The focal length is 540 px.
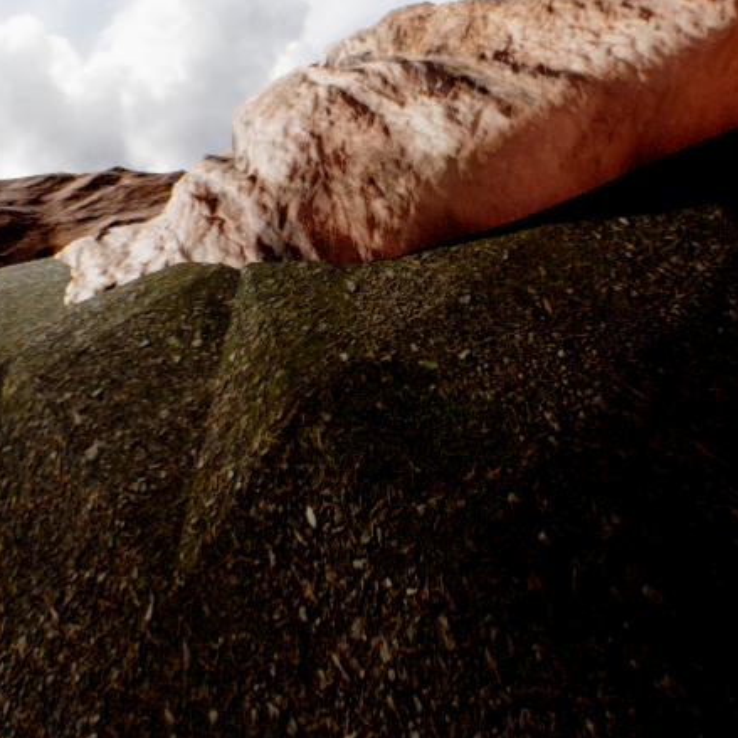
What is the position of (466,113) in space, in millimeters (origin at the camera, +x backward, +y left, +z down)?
(-4384, -848, -2210)

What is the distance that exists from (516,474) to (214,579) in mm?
1632

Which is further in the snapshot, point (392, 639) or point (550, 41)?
point (550, 41)

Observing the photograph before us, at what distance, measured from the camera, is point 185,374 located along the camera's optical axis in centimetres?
389

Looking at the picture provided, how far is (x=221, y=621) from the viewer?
285 cm

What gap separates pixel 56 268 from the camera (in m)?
5.87

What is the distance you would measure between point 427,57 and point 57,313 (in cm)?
436

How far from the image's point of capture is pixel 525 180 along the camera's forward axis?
13.3 ft

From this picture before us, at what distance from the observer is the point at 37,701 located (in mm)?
3062

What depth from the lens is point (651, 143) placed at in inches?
161

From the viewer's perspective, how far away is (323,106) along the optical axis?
16.2 feet

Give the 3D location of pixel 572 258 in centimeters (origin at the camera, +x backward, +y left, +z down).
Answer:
(-363, -145, -80)

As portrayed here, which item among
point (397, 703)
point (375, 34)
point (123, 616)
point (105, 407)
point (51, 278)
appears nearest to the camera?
point (397, 703)

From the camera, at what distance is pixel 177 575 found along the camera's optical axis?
301 cm

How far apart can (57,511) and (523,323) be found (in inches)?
120

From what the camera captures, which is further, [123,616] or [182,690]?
[123,616]

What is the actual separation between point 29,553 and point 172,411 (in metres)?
1.08

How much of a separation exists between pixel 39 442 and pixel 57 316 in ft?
4.30

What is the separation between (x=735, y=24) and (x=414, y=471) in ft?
15.1

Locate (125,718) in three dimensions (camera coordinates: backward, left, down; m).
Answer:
(-2.86, 1.14, 1.65)

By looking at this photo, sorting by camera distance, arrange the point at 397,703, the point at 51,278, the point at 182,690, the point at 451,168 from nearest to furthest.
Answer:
the point at 397,703
the point at 182,690
the point at 451,168
the point at 51,278

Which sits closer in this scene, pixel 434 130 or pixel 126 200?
pixel 434 130

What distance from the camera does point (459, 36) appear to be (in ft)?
18.0
